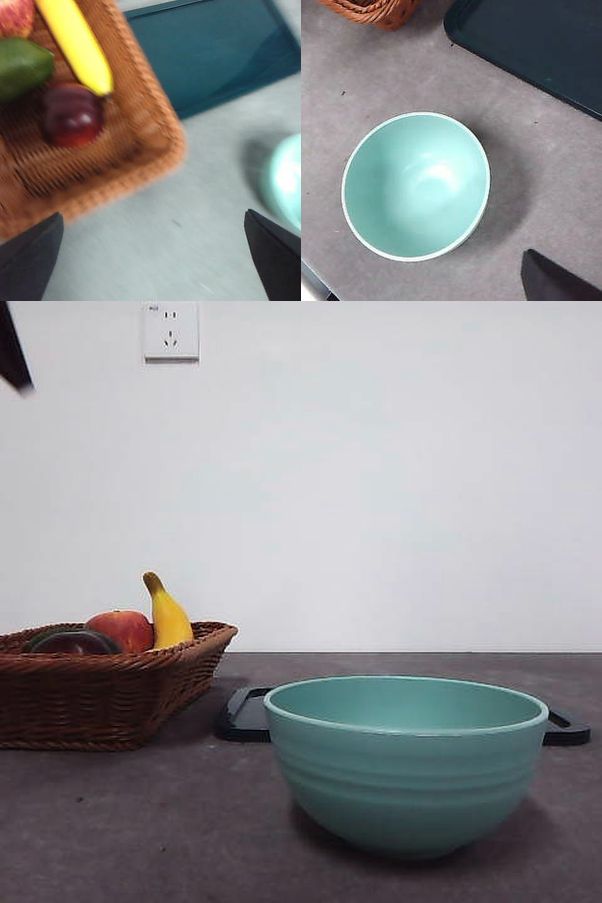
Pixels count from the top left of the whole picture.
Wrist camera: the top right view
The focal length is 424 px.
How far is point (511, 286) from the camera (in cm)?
32.9
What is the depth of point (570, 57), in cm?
37.1
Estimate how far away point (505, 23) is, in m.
0.41
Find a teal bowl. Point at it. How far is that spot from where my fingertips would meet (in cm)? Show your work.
Where the fingertips would meet: pixel (396, 265), depth ~ 12.3 cm
Teal bowl: pixel (415, 184), depth ~ 37.7 cm
Ahead = object depth - fingertip depth = 37.7 - 12.3 = 25.4 cm
Right of the fingertips ~ 1.9 cm
Down from the fingertips ~ -1.1 cm
Straight-line distance = sqrt(ahead**2 + right**2 + down**2) = sqrt(25.4**2 + 1.9**2 + (-1.1)**2) = 25.5 cm
